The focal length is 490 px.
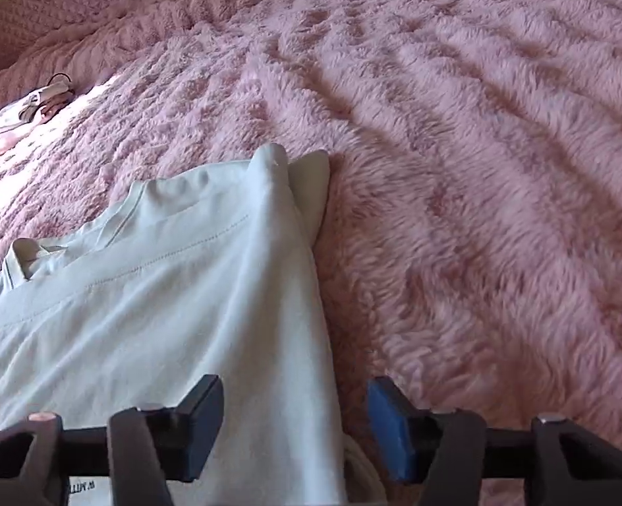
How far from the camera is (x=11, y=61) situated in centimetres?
182.7

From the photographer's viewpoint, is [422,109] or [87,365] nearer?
[87,365]

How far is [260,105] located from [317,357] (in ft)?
1.211

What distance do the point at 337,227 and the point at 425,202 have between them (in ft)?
0.172

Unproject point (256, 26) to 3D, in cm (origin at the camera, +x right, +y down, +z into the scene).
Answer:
(-11.4, -48.4, 98.2)

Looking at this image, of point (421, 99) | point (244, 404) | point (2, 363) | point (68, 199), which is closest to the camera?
point (244, 404)

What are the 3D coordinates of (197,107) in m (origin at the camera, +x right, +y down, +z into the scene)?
(-0.148, -0.193, 0.626)

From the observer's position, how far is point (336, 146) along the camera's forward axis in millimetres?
358

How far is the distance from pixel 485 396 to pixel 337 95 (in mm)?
356

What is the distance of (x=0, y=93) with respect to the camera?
151.3cm

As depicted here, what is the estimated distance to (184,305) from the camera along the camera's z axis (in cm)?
27.6

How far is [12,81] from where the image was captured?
1.538 m

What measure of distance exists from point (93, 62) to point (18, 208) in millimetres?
1024

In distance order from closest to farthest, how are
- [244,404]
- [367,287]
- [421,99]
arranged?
[244,404] → [367,287] → [421,99]

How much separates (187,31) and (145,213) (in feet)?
3.636

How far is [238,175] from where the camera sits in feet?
1.214

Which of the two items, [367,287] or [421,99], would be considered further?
[421,99]

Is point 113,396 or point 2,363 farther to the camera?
point 2,363

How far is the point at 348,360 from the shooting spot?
21.0cm

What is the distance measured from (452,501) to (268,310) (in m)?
0.171

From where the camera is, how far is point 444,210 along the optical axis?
0.867 ft

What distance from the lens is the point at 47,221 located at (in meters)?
0.517

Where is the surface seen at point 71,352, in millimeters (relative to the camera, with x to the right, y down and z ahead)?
(-152, 63, 286)
